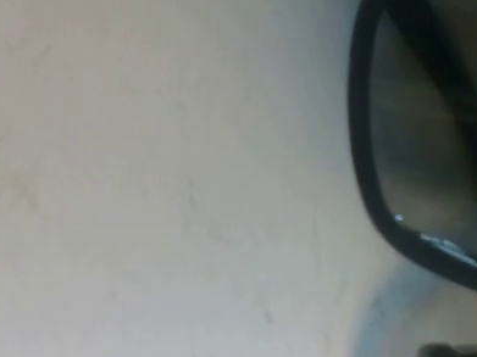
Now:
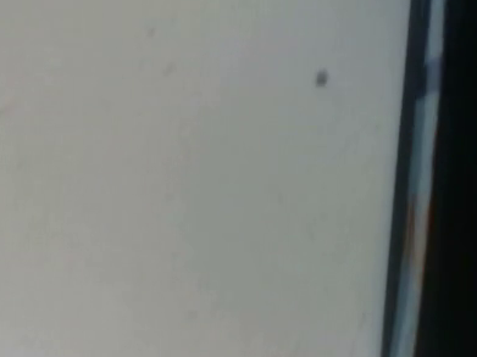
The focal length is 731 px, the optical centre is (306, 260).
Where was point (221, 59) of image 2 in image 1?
out of view
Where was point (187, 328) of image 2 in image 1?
out of view
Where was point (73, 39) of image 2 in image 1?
out of view
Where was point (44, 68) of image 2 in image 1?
out of view
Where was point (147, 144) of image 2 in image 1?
out of view
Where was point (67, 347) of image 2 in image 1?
out of view
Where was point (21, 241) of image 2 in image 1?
out of view
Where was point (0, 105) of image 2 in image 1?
out of view
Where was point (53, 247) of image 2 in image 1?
out of view
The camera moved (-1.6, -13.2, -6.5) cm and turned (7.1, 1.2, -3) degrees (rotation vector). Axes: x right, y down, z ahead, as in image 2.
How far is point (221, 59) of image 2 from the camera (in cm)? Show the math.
Same point in image 1: out of view, so can't triangulate
Depth by eye ≈ 19.3 cm
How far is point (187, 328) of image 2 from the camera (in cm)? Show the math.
Same point in image 1: out of view, so can't triangulate
Depth by eye ≈ 20.1 cm
